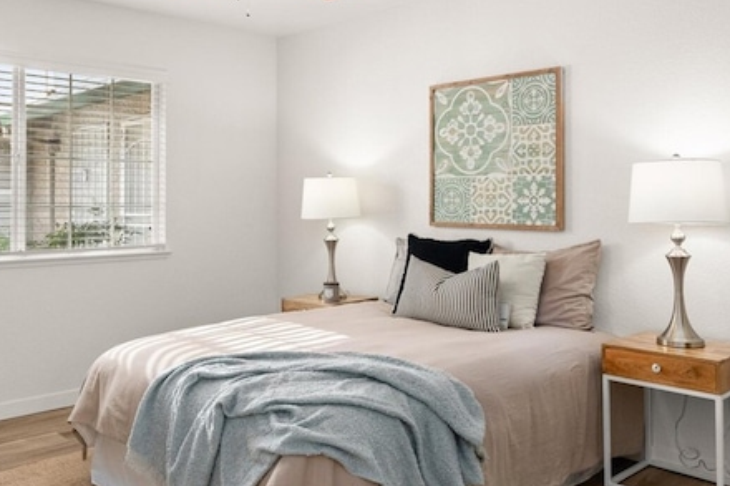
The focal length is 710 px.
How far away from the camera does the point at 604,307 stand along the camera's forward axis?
12.1 feet

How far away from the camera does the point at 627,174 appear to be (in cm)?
359

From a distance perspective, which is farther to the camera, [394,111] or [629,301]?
[394,111]

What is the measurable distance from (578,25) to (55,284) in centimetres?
339

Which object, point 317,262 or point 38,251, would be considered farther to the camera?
point 317,262

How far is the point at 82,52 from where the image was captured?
438 cm

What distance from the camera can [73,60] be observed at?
4340 millimetres

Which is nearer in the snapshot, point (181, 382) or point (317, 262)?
point (181, 382)

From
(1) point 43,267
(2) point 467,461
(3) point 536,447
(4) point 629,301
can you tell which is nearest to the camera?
(2) point 467,461

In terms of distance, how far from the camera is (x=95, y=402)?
3.01 meters

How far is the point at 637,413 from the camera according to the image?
11.4 feet

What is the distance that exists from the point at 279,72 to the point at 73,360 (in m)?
2.63

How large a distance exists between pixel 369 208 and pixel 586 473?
7.37 feet

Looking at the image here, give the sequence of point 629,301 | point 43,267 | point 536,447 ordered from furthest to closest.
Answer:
point 43,267 > point 629,301 > point 536,447

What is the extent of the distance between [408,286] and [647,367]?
50.3 inches

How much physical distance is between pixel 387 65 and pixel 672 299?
2.30 metres

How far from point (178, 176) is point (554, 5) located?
106 inches

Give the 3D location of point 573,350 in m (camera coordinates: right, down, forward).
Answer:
(0.92, 0.48, 3.22)

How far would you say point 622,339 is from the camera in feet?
10.8

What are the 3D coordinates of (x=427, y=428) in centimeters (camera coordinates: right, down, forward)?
(20, 61, 236)

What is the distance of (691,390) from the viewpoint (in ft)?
9.63

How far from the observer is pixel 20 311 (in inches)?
164

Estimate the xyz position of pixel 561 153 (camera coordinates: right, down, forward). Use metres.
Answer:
(1.03, -0.47, 3.79)
